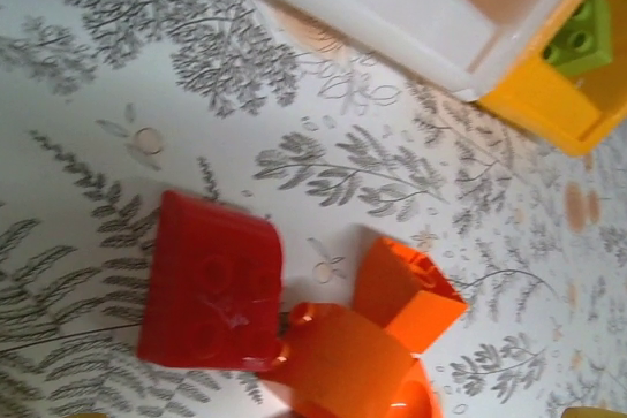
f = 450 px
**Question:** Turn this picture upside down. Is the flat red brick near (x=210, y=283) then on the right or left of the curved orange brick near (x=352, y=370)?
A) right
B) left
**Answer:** A) right

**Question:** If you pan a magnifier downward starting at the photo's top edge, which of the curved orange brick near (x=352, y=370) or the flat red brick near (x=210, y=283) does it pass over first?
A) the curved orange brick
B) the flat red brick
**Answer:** B) the flat red brick

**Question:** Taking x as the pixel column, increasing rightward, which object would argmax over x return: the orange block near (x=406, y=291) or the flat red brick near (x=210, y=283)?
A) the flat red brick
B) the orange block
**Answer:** B) the orange block

